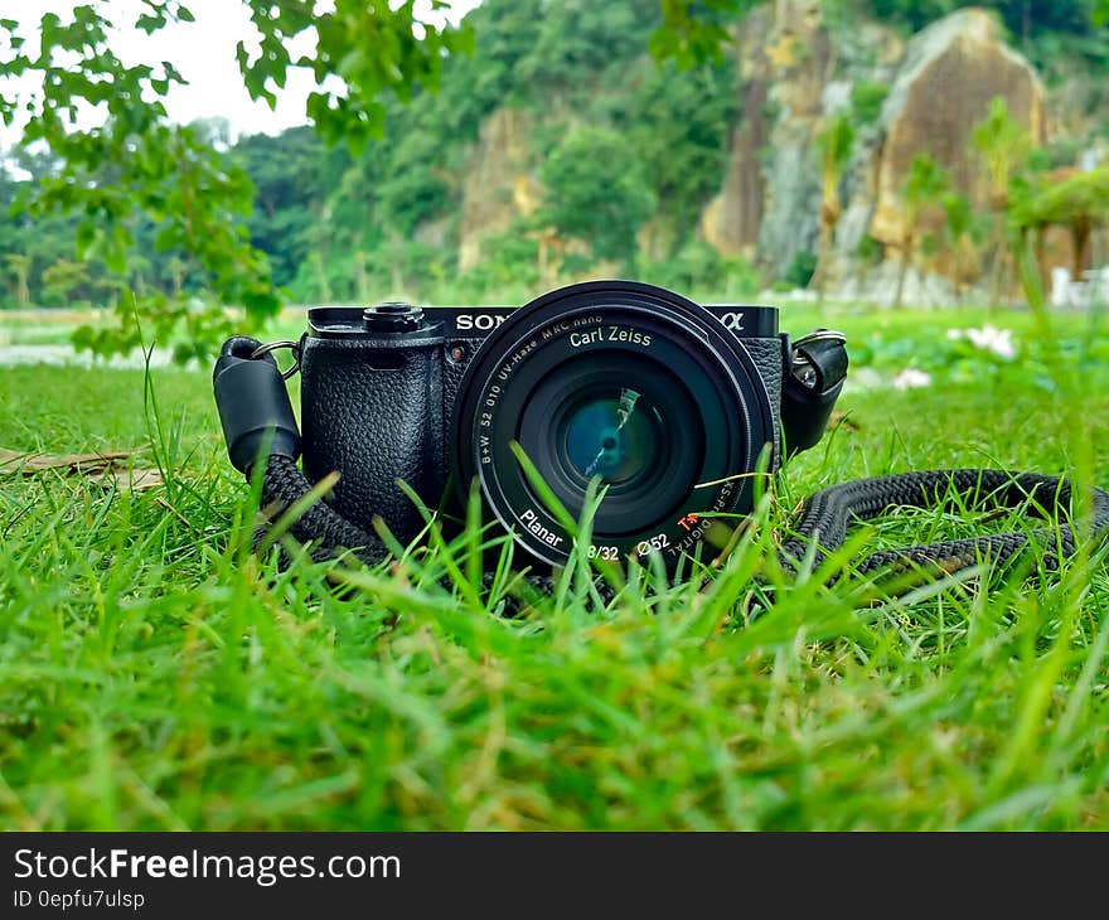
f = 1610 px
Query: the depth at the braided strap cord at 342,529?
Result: Roughly 14.3 inches.
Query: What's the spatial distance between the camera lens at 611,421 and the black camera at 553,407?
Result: About 0.6 inches.
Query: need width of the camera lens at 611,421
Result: Approximately 2.5 inches.
